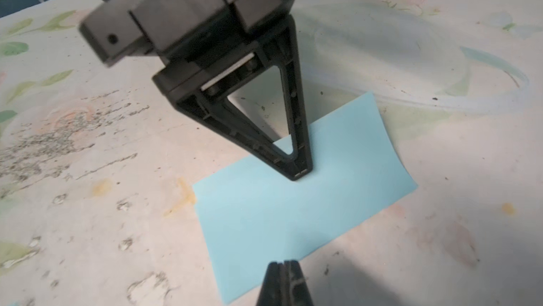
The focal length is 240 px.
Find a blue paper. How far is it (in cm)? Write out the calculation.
Location: (268, 218)
Endpoints: (207, 245), (393, 147)
Apparent span = sqrt((393 - 207)**2 + (245 - 147)**2) = 210 px
Physical span ~ 12.4 cm
Depth = focal length * physical span / apparent span = 240 * 12.4 / 210 = 14.2 cm
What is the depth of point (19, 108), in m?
0.219
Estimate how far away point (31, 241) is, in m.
0.142
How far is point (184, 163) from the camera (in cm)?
16.6
